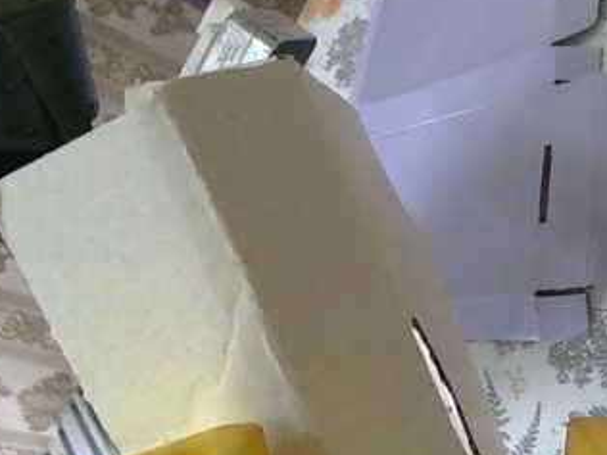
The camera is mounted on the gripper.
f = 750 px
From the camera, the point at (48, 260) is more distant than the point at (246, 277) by 0.02m.
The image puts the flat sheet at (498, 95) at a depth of 0.48m.
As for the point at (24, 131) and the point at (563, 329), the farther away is the point at (563, 329).
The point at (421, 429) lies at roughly 0.11m from the camera.
